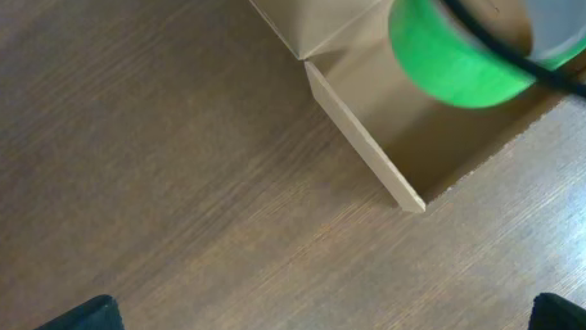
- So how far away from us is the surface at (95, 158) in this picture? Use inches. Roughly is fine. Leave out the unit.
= 16
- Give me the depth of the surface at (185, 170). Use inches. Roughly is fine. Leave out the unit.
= 16
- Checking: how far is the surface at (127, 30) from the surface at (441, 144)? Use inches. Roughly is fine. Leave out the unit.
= 12
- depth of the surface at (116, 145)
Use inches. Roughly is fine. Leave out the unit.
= 16
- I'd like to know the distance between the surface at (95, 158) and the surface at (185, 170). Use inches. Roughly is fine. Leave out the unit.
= 3
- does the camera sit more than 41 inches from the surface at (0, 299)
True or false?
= False.
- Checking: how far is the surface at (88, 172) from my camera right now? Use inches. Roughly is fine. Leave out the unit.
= 16
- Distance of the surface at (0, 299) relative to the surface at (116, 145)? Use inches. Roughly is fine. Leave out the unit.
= 7
